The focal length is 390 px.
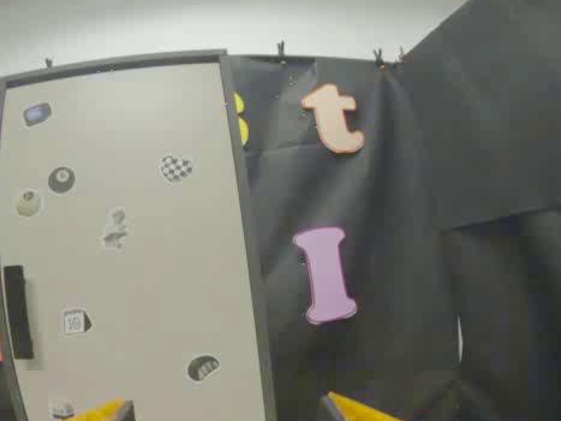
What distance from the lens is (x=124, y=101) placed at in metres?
0.492

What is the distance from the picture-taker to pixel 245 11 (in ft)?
5.099

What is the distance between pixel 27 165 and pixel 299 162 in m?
0.810

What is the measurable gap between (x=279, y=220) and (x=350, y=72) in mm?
655

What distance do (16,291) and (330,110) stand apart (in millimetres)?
1064

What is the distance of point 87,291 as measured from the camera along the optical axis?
42.3cm

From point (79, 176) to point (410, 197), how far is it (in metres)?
0.943

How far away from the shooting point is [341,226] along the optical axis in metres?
1.127

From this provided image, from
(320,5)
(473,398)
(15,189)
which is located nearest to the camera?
(15,189)

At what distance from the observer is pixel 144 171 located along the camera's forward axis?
478 millimetres

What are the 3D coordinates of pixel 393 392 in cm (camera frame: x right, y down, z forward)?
(37.0, 61.3, 101.9)

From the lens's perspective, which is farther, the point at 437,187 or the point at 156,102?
the point at 437,187

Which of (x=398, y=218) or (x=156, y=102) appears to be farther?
(x=398, y=218)

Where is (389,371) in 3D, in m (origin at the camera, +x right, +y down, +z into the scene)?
(0.348, 0.533, 1.036)

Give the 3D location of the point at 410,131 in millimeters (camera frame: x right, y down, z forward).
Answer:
(417, -290, 1160)

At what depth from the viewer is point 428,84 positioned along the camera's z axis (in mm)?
1054

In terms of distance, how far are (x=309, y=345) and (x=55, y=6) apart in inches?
82.00

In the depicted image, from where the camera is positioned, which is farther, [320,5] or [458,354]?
[320,5]

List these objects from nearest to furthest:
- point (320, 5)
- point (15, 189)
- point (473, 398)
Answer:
point (15, 189) → point (473, 398) → point (320, 5)

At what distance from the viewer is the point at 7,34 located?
137.9 centimetres

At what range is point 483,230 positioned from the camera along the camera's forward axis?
3.140 feet

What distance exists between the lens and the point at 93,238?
1.444ft

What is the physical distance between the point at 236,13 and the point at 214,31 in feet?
0.564
